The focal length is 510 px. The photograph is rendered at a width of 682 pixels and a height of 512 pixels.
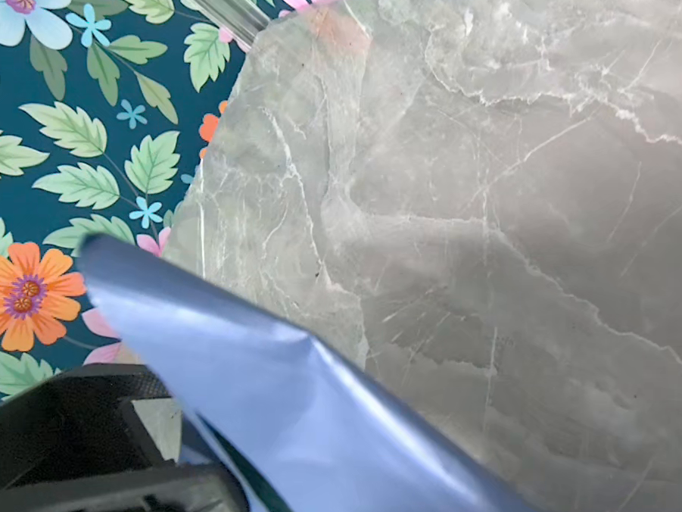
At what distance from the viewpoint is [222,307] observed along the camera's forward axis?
8.5cm

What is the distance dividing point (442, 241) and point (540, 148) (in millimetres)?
77

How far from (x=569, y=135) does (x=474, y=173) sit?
0.209 ft

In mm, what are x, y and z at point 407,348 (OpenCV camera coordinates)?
(39, 50, 294)

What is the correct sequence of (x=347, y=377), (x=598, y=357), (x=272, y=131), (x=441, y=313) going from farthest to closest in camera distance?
(x=272, y=131) > (x=441, y=313) > (x=598, y=357) > (x=347, y=377)

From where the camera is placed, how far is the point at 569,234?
23.7 cm

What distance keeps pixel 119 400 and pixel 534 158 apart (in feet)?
0.719

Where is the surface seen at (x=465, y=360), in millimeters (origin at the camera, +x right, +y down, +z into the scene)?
(65, 51, 258)

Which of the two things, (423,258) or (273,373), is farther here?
(423,258)

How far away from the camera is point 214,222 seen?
0.576 metres

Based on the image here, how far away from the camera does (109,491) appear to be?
128 mm

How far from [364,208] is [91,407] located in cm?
21.7

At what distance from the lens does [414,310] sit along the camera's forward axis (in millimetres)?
303

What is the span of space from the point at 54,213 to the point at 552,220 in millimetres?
583

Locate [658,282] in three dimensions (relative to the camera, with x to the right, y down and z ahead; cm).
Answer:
(13.4, 0.9, 19.1)

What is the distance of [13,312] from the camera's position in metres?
0.659

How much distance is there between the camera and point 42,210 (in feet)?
2.205

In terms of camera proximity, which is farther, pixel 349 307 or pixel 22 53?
pixel 22 53

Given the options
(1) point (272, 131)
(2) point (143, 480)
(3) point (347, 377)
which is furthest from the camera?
(1) point (272, 131)

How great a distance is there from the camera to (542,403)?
0.212 metres

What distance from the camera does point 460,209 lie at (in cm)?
30.6

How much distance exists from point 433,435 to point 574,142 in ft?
0.750

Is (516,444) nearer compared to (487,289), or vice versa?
(516,444)
